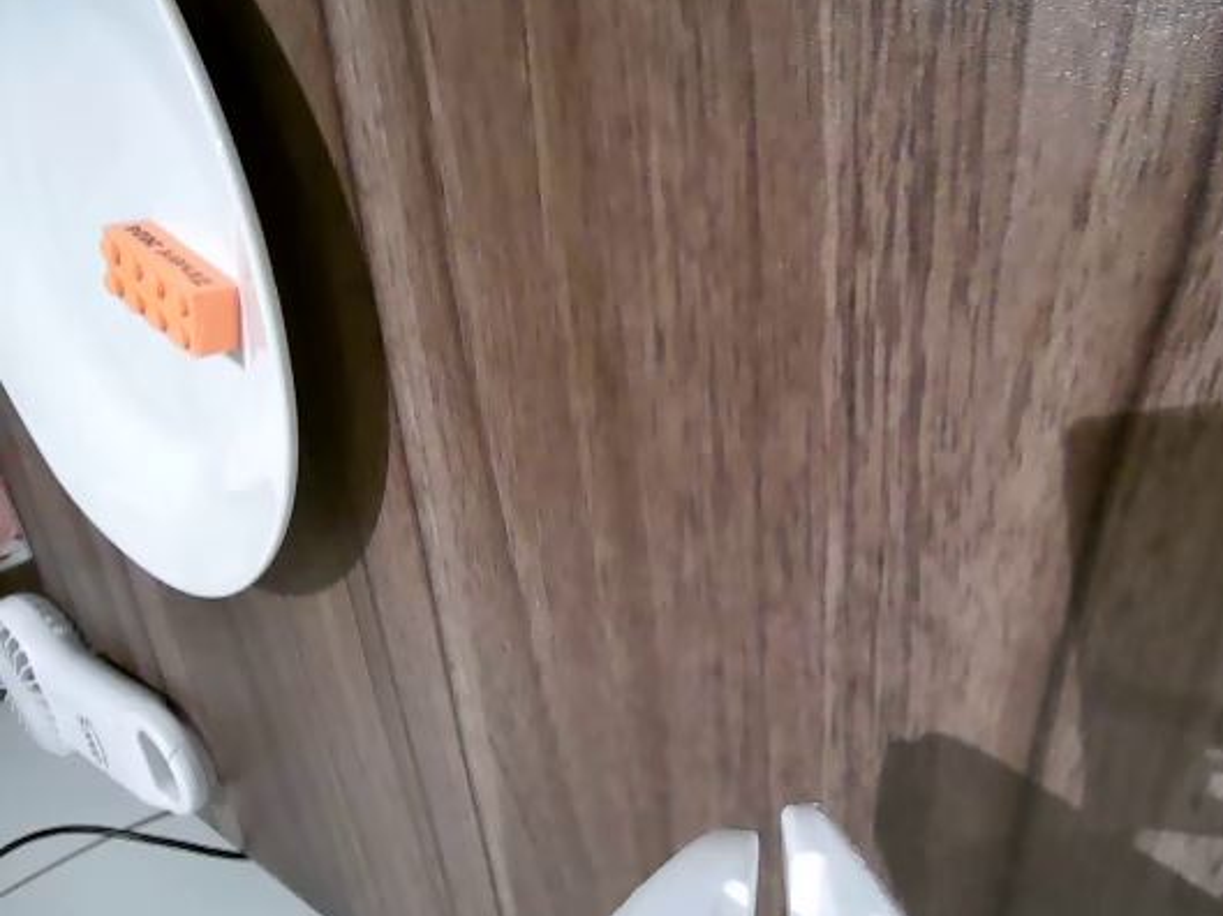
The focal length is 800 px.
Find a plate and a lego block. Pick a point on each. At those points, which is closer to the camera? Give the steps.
Plate: pixel (172, 445), depth ≈ 25.1 cm
Lego block: pixel (167, 283), depth ≈ 18.9 cm
Comparison: 18.9 < 25.1
Closer to the camera: lego block
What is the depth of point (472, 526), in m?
0.186
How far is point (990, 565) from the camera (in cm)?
11.4
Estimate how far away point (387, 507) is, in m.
0.205
